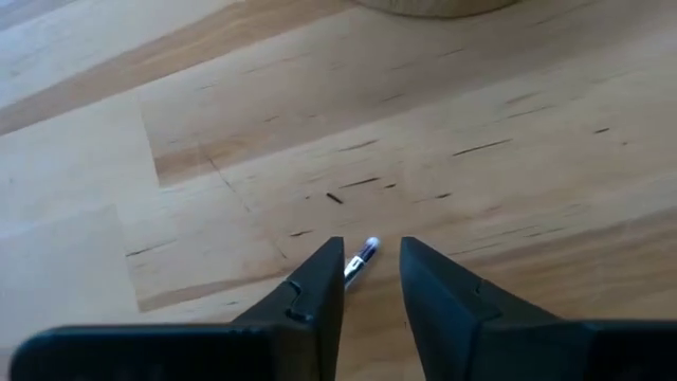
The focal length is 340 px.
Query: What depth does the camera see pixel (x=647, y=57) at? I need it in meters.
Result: 0.115 m
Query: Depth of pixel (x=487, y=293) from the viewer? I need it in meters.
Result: 0.069 m
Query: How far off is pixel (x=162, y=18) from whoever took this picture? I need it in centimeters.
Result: 13.9 cm
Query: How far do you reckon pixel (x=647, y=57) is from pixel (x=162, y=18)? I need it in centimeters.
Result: 18.1 cm
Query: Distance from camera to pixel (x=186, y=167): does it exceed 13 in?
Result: No
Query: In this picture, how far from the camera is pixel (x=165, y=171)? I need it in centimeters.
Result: 13.8 cm
